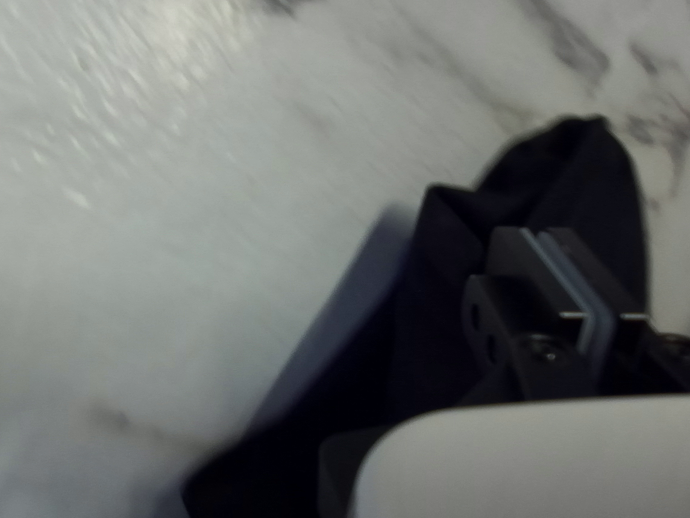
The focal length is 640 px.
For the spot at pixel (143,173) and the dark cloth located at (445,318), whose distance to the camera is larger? The dark cloth located at (445,318).
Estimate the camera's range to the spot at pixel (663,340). 120 mm.
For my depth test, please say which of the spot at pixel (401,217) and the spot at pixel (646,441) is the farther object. The spot at pixel (401,217).
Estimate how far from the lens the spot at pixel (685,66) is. 333 mm.
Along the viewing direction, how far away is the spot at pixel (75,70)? 134 mm.
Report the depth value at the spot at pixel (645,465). 73 mm.
